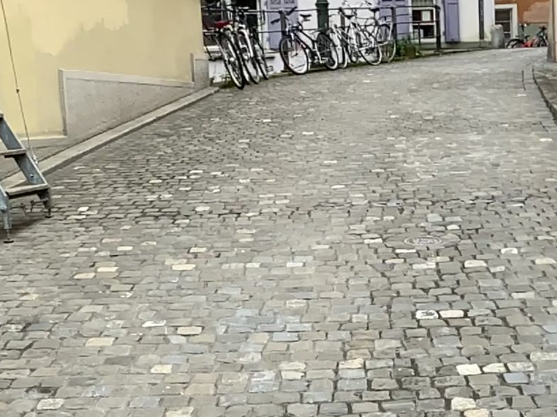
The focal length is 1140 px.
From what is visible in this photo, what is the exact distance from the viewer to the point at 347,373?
12.8 feet

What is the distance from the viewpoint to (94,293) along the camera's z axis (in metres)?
4.97

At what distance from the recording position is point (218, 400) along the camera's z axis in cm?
372

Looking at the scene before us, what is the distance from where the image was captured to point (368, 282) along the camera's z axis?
16.1ft

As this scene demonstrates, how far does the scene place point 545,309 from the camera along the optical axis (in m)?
4.46
